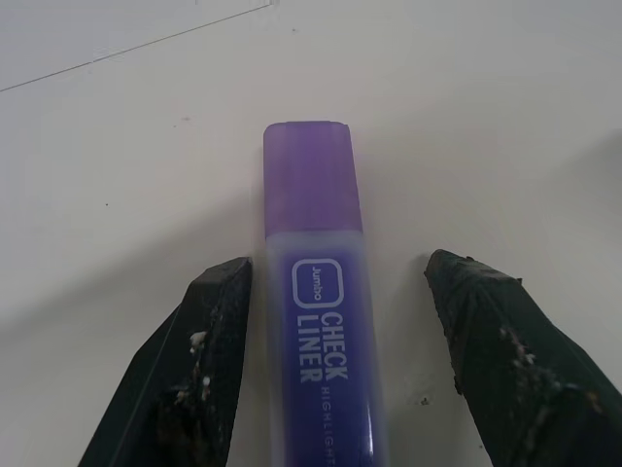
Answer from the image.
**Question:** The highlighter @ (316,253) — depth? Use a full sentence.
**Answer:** In this image, the depth of the highlighter @ (316,253) is roughly 0.095 m.

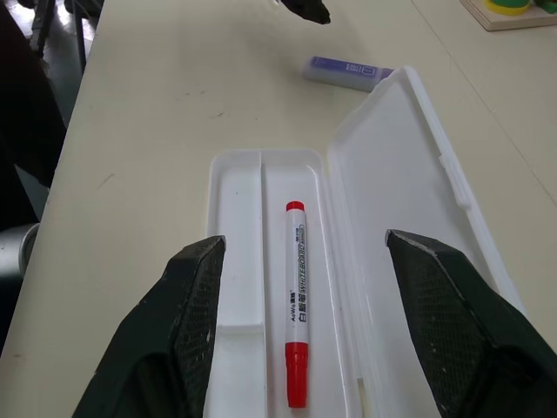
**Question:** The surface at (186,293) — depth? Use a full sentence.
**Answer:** In this image, the depth of the surface at (186,293) is roughly 0.069 m.

